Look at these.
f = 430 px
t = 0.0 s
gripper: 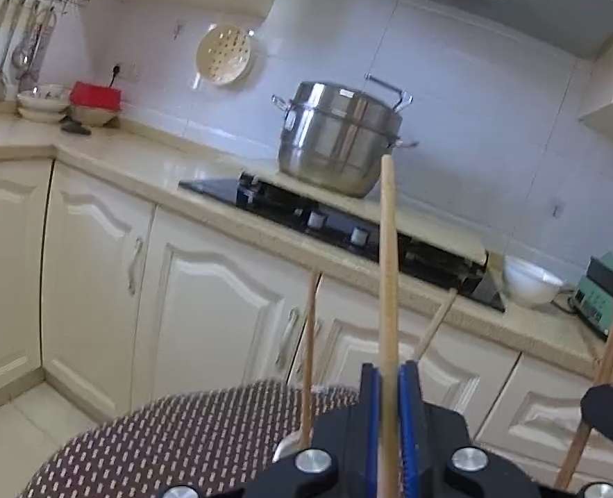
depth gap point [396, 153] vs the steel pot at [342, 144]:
30.7 centimeters
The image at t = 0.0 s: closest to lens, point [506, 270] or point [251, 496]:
point [251, 496]
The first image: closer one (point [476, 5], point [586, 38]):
point [586, 38]
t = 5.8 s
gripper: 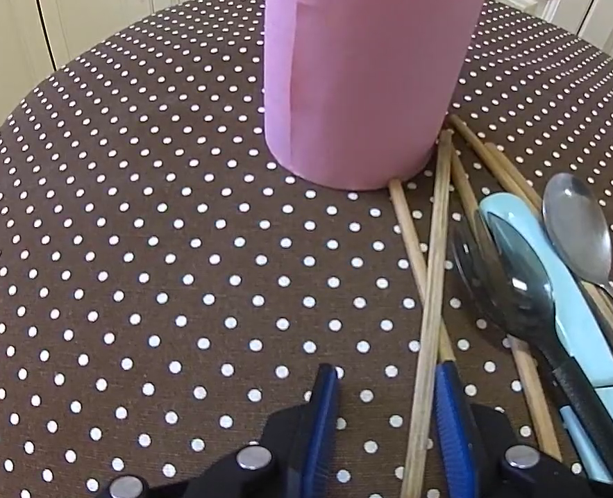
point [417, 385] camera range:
12.7 centimeters
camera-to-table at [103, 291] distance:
14.6 centimeters
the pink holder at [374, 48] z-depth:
12.4 centimeters
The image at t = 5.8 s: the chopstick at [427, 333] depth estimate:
13.6 centimeters
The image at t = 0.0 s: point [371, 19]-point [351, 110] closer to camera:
point [351, 110]
